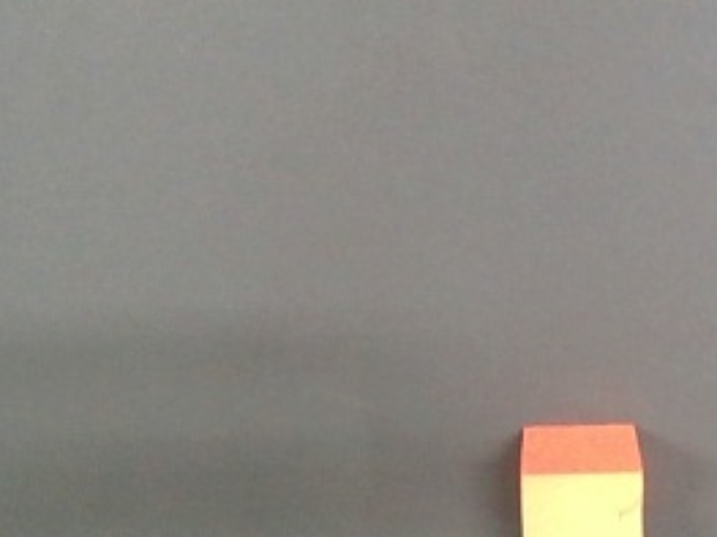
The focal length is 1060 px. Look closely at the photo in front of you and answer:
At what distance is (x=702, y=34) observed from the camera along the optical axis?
0.503 meters

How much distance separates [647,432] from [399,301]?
152mm

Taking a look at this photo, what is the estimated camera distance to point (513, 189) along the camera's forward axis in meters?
0.539

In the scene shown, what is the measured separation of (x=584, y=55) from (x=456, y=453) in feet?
0.738

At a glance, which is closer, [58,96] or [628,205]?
[628,205]

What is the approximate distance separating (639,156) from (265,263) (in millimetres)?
204

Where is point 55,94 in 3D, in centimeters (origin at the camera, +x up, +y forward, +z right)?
(9.1, 57.0, -15.5)

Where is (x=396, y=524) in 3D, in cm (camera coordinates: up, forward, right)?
(-14.5, 59.6, 2.2)

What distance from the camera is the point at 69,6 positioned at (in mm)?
557

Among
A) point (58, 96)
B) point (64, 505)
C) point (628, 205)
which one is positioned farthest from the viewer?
point (64, 505)

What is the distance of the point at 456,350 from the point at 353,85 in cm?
14.9

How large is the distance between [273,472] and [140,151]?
19.1 centimetres

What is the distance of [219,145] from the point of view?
1.840ft

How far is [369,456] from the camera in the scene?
23.18 inches

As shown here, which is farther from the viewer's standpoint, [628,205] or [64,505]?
[64,505]

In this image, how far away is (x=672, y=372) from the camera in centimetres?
54.7

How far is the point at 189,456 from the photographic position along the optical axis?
60.8 cm

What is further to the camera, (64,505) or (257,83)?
(64,505)

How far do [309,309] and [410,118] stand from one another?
0.382ft

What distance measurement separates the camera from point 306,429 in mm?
591

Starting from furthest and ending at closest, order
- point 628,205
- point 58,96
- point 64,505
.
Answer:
1. point 64,505
2. point 58,96
3. point 628,205

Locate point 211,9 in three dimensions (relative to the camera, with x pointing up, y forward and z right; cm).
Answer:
(13.1, 54.4, -7.3)

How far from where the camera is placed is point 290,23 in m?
0.539
